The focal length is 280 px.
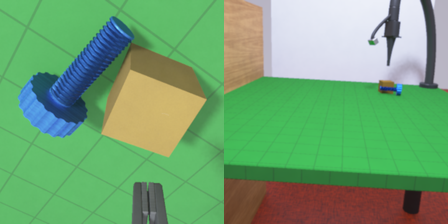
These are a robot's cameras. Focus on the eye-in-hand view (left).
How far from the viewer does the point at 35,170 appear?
0.270 metres

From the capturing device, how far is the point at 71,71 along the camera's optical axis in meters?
0.179

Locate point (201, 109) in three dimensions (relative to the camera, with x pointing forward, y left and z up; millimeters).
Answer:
(222, -72, 2)

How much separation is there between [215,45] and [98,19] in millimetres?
84

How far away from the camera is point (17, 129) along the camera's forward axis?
9.65 inches

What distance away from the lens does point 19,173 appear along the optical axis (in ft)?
0.897

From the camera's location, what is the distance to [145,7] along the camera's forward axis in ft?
0.602

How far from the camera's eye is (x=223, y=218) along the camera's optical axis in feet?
0.949

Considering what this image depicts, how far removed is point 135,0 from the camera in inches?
7.14

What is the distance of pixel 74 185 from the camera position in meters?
0.277

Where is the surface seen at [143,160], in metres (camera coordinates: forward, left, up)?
(0.254, -0.029, -0.045)

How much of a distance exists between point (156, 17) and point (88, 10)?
4.7 centimetres

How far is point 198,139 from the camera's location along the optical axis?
0.778ft

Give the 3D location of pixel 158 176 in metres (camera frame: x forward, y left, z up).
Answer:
(0.264, -0.045, -0.062)
